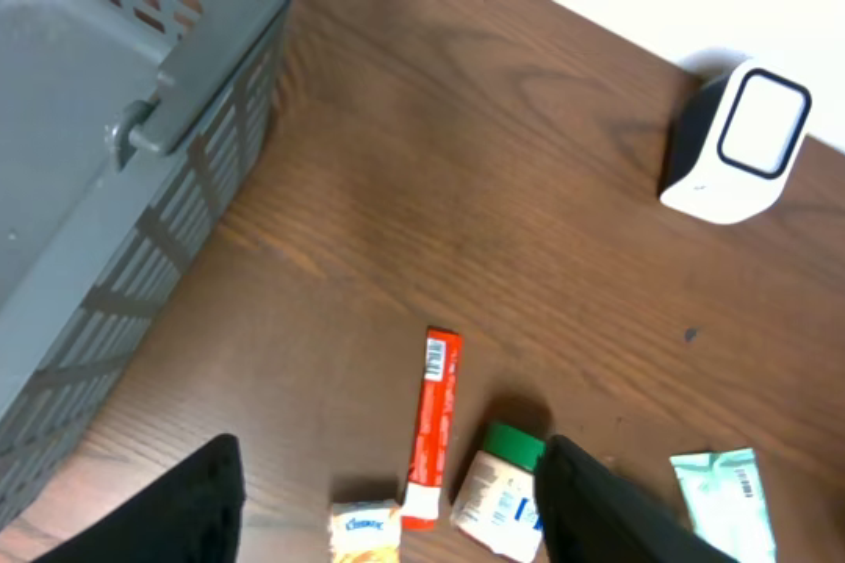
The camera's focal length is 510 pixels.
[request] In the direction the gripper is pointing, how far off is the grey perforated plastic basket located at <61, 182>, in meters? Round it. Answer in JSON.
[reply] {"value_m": 0.32}
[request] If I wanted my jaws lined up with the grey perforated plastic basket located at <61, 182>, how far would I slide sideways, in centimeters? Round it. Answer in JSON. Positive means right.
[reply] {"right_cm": -25}
